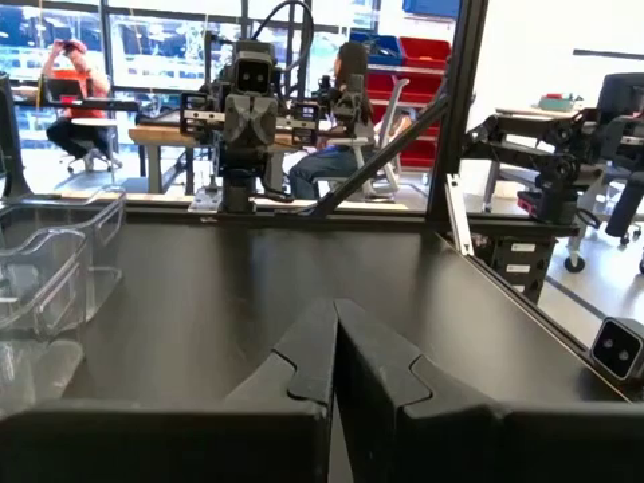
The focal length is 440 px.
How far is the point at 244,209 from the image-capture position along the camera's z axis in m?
0.65

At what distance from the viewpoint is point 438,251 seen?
561mm

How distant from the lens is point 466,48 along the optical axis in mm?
660

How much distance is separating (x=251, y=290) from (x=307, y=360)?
0.38 meters

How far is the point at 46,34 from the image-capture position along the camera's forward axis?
254.2 cm

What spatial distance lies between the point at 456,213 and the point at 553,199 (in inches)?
6.54

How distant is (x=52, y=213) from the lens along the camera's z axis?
41.8cm

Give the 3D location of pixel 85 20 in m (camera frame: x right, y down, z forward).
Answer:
(-1.453, -1.354, 2.562)

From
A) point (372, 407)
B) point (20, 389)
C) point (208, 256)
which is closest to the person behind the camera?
point (372, 407)

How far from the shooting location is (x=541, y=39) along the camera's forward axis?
3.05 m

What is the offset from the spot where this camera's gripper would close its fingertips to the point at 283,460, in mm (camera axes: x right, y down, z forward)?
(-6, -2, -75)

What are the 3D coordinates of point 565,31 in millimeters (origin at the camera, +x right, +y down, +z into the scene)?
(1657, -1436, 3068)

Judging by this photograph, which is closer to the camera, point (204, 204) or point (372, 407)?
point (372, 407)

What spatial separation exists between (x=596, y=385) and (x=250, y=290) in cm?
30.7

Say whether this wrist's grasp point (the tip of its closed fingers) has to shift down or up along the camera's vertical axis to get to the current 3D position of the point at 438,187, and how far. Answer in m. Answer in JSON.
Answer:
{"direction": "up", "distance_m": 0.106}

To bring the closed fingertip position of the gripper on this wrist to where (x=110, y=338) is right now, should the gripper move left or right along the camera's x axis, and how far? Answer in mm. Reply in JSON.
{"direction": "left", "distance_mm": 180}

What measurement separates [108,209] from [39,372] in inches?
6.23

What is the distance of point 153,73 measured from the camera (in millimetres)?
2704

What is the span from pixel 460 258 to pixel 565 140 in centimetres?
29.3

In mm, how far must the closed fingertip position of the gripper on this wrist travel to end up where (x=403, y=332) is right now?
296

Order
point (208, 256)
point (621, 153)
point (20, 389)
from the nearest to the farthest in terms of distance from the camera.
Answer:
point (20, 389), point (208, 256), point (621, 153)

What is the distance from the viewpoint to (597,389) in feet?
1.12

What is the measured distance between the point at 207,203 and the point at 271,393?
638 mm

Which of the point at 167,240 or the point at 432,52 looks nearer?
the point at 167,240

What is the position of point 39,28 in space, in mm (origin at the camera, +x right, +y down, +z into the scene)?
(-1723, -1298, 2528)

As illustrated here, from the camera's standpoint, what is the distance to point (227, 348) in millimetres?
352

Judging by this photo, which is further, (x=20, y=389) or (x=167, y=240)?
(x=167, y=240)
